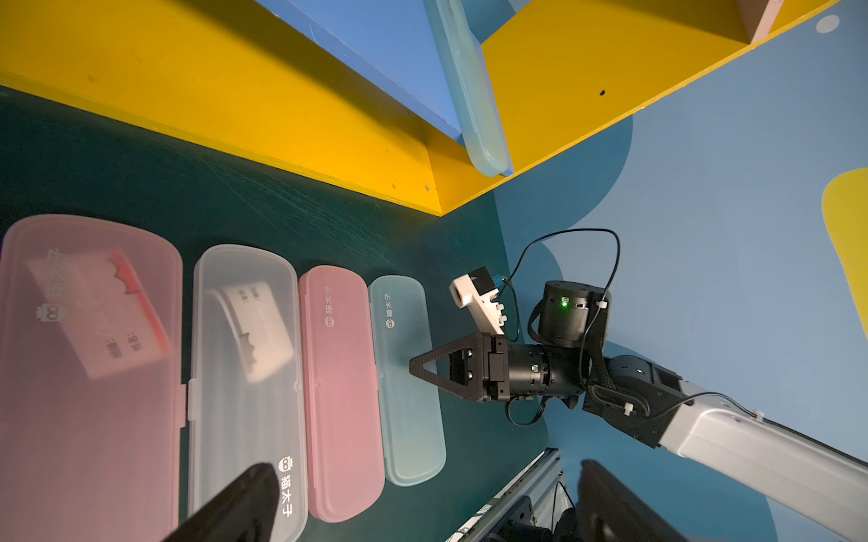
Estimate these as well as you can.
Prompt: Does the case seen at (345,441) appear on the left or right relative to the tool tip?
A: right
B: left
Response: B: left

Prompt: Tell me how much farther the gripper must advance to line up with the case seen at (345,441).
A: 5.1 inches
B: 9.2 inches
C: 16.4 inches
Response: A: 5.1 inches

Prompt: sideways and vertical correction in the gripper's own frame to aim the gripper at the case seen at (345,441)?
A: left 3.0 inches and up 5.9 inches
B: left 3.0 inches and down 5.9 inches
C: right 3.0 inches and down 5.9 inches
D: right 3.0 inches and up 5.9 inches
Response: B: left 3.0 inches and down 5.9 inches

